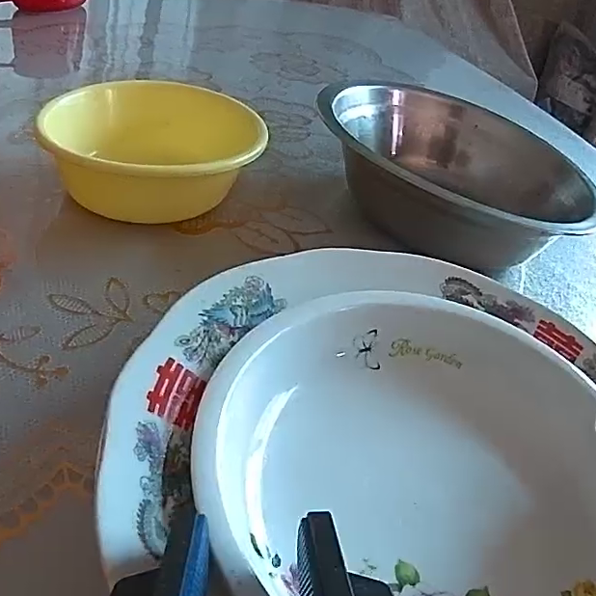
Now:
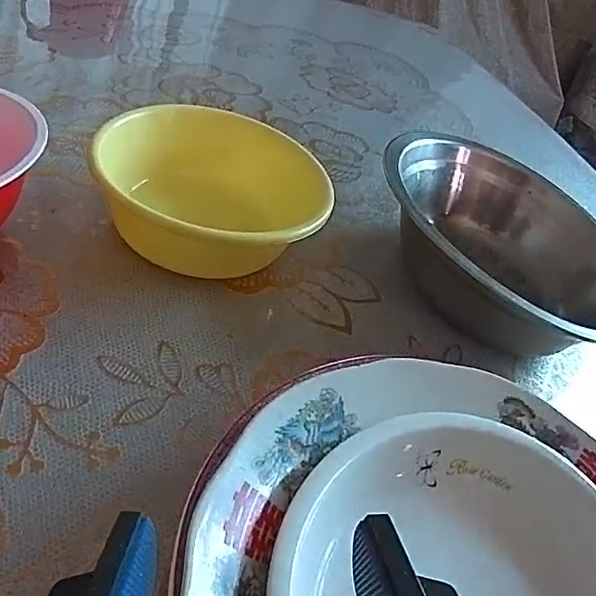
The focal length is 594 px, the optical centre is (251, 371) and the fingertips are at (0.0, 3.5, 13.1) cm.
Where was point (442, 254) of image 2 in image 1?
[380, 169]
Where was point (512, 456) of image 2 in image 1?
[459, 331]
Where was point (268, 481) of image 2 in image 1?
[194, 358]
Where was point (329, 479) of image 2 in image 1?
[254, 352]
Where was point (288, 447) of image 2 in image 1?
[215, 328]
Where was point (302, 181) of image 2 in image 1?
[236, 125]
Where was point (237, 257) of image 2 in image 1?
[177, 196]
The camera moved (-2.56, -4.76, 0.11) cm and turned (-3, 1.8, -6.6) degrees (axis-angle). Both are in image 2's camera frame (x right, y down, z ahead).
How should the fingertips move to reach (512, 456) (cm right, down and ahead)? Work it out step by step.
In image 1: (459, 331)
Lens distortion: large, but it has little effect on this depth
Without the rotation = (459, 331) rotated by (3, -1.8, 6.6) degrees = (444, 323)
Shift in y = 323 - 456 = -133 px
Pixels from centre = 323 - 371 = -48 px
Depth = (focal length × move down - pixels from centre × move ahead) / shift = (594 × (-4.76) - (-48) × 0.11) / (-133) = (-2827.44 - (-5.28)) / (-133) = -2822.16 / (-133) = 21.2 cm
Right of the camera ≈ 10.1 cm
Down from the camera ≈ 3.3 cm
From the fingertips = (right, down, depth) - fingertips = (10.1, 3.3, 21.2) - (0.0, 3.5, 13.1) = (10.1, -0.2, 8.1) cm
If I closed now, would that point be between the fingertips? no
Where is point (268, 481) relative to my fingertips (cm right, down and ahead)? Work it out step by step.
In image 1: (194, 358)
Lens distortion: small
Without the rotation = (194, 358) rotated by (3, -1.8, 6.6) degrees = (179, 319)
Shift in y = 319 - 481 = -162 px
Pixels from centre = 319 - 371 = -52 px
Depth = (focal length × move down - pixels from centre × move ahead) / shift = (594 × (-4.76) - (-52) × 0.11) / (-162) = (-2827.44 - (-5.72)) / (-162) = -2821.72 / (-162) = 17.4 cm
Right of the camera = (x - centre x) × depth / focal length = (268 - 251) × 17.4 / 594 = 0.5 cm
Down from the camera = (y - centre y) × depth / focal length = (481 - 371) × 17.4 / 594 = 3.2 cm
From the fingertips = (right, down, depth) - fingertips = (0.5, 3.2, 17.4) - (0.0, 3.5, 13.1) = (0.5, -0.3, 4.3) cm
If I closed now, would that point be between the fingertips? no
